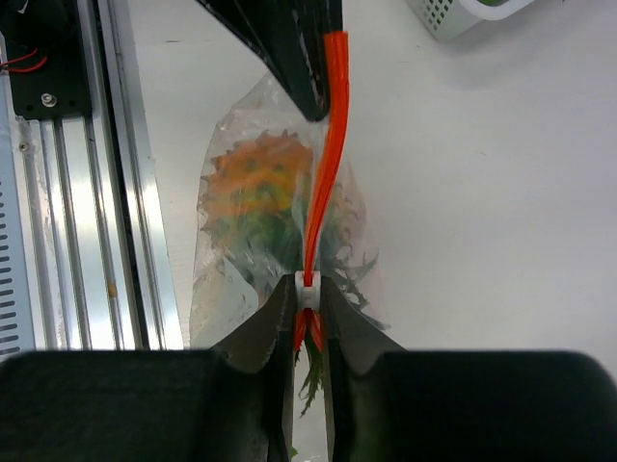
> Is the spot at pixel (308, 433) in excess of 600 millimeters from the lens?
Nope
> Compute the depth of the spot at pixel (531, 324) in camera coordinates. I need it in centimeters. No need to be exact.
Roughly 45 centimeters
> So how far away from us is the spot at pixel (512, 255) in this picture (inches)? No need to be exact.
Roughly 18 inches
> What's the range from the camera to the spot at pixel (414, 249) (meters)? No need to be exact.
Roughly 0.44 meters
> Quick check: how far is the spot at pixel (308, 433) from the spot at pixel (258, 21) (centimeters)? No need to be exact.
Roughly 39 centimeters
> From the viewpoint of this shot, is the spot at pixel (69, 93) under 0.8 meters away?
Yep
